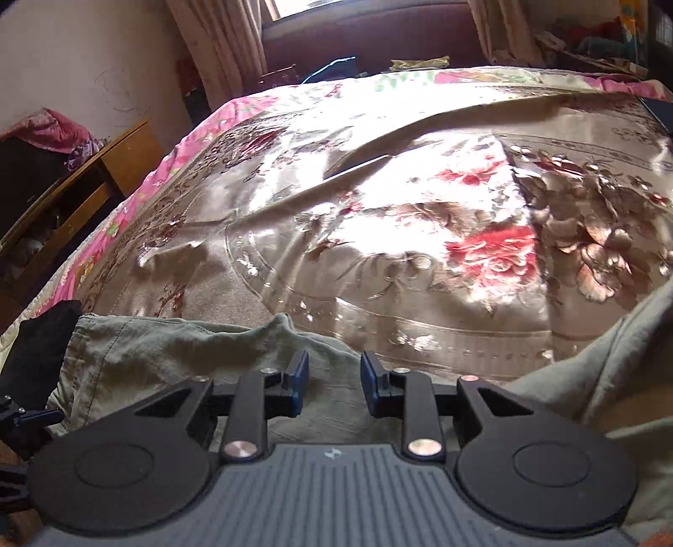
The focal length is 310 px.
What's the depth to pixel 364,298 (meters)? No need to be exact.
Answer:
Roughly 0.26 meters.
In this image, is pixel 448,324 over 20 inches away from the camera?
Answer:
No.
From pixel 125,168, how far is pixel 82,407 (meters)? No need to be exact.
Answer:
Roughly 1.25 meters.
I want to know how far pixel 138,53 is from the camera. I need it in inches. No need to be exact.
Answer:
Roughly 56 inches.
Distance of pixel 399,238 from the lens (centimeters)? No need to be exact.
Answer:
Roughly 30 centimeters.
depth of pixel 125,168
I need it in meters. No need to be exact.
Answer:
Roughly 1.10 meters.
